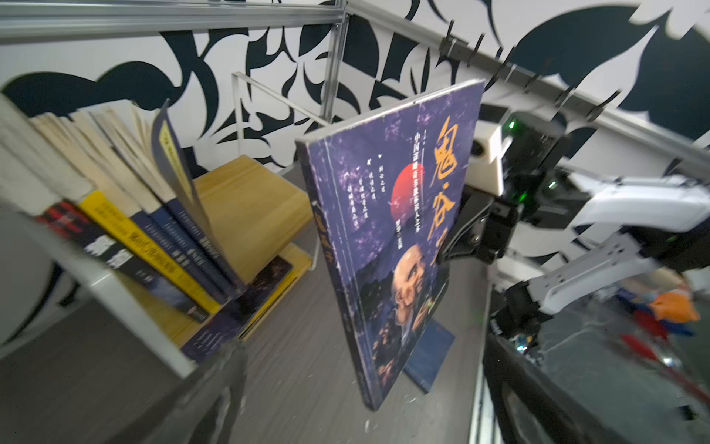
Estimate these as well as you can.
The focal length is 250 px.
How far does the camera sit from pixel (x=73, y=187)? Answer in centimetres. 13.9cm
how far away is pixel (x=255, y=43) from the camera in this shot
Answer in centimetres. 57.0cm
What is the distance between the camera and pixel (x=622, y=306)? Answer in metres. 0.800m
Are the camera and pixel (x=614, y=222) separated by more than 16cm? Yes
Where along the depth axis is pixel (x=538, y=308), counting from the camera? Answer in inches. 21.1in
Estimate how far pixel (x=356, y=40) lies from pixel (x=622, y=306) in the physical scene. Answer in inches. 45.3in
